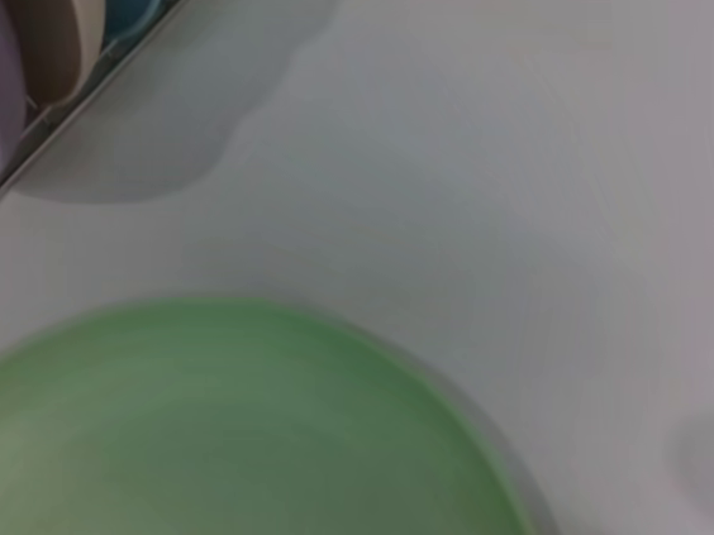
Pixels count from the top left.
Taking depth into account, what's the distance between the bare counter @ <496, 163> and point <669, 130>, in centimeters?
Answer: 6.2 centimeters
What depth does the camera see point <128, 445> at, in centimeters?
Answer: 23.7 centimeters
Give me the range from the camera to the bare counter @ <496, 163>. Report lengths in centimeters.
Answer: 27.7 centimeters
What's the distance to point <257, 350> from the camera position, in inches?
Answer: 9.7 inches
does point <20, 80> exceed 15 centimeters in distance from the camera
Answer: yes
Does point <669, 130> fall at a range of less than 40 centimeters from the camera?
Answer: yes
